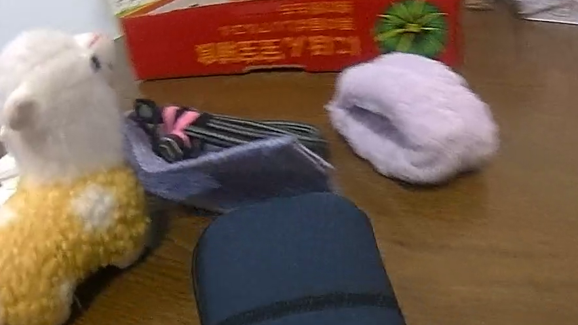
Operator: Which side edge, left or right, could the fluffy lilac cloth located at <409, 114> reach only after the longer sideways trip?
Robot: Left
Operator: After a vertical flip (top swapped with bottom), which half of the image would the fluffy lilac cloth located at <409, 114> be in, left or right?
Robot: Right
